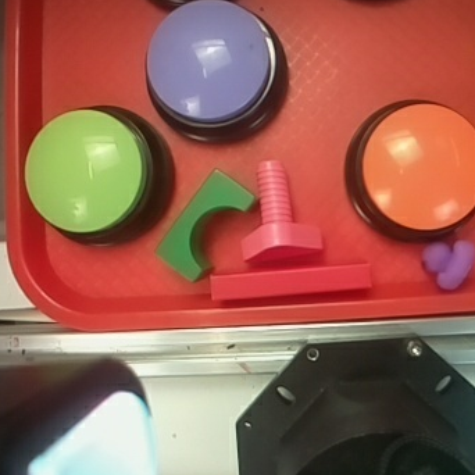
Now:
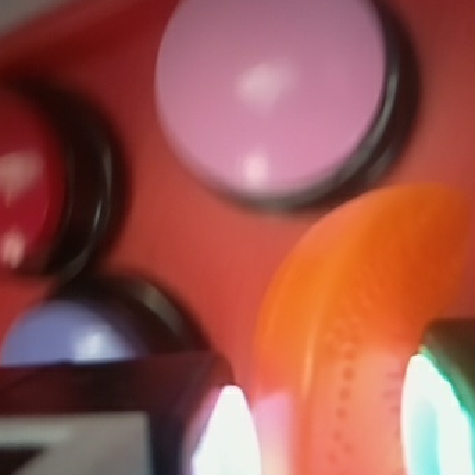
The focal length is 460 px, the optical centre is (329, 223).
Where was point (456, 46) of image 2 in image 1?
out of view
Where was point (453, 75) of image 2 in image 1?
out of view
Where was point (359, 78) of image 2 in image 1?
out of view
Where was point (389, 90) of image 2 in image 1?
out of view
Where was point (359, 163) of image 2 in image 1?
out of view
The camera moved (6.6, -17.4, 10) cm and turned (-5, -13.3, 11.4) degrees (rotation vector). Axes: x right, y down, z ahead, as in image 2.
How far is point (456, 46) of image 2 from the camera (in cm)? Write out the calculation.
Match in image 1: out of view, so can't triangulate
Depth by eye ≈ 15.7 cm
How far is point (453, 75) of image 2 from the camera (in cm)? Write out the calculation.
Match in image 1: out of view, so can't triangulate
Depth by eye ≈ 15.8 cm
